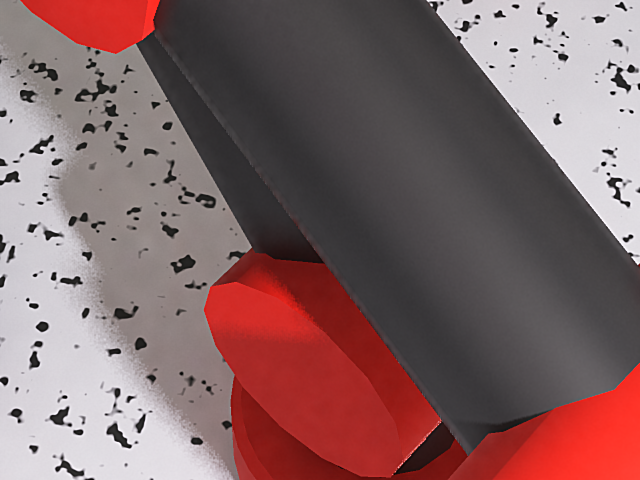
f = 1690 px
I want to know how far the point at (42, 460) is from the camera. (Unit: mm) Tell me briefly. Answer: Looks like 639 mm.
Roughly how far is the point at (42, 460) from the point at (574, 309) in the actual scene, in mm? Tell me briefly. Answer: I get 295 mm.
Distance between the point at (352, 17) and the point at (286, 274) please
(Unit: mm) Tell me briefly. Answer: 112 mm
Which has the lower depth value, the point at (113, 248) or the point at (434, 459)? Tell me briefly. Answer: Should be the point at (434, 459).
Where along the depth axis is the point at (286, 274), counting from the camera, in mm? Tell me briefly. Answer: I'd estimate 513 mm.
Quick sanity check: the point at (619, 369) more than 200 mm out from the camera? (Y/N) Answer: Y.
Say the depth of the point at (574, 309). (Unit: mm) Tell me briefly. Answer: The depth is 405 mm.
